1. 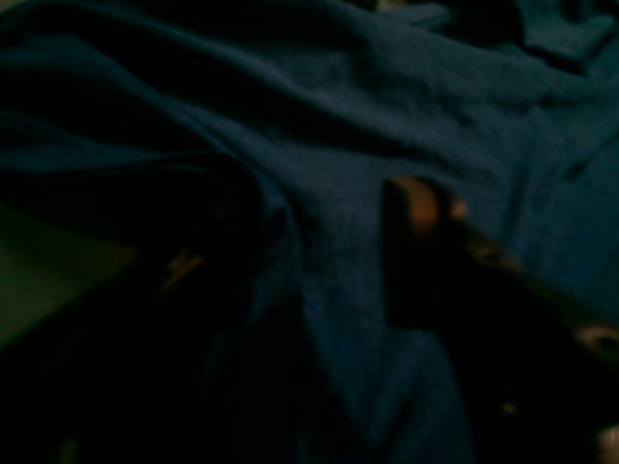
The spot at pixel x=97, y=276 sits 4.3 inches from the camera.
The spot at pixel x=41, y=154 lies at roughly 4.2 inches from the camera.
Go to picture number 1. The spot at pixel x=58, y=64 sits 4.3 inches from the camera.
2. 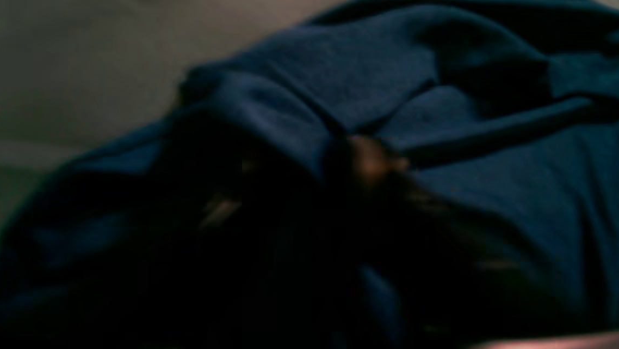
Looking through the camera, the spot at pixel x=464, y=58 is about 6.1 inches away.
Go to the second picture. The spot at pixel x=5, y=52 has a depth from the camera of 4.5 inches.
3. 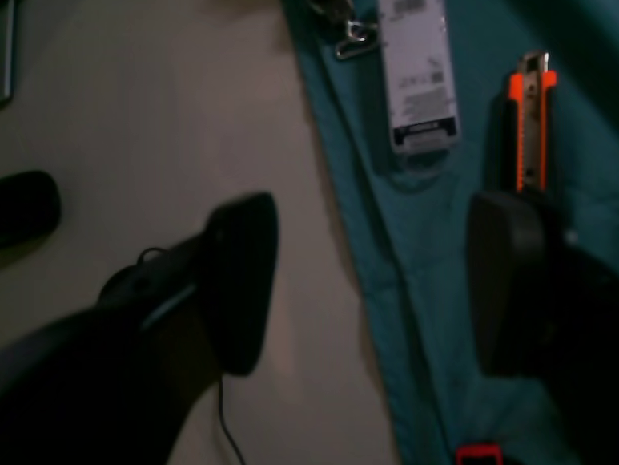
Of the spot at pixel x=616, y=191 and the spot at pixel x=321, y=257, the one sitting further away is the spot at pixel x=321, y=257.
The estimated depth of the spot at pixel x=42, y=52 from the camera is 20.3 inches.
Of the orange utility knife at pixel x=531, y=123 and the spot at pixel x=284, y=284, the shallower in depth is the orange utility knife at pixel x=531, y=123.
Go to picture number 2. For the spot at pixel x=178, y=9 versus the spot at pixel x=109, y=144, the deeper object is the spot at pixel x=178, y=9.
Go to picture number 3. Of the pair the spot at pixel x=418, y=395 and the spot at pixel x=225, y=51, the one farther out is the spot at pixel x=225, y=51.
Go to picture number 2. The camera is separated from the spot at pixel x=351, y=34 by 5.4 inches.
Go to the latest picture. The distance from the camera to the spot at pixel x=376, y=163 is 12.7 inches.
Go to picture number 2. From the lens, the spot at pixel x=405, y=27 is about 5.8 inches away.
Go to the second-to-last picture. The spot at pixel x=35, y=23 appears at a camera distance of 4.7 inches.
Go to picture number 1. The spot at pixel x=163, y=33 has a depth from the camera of 4.6 inches.
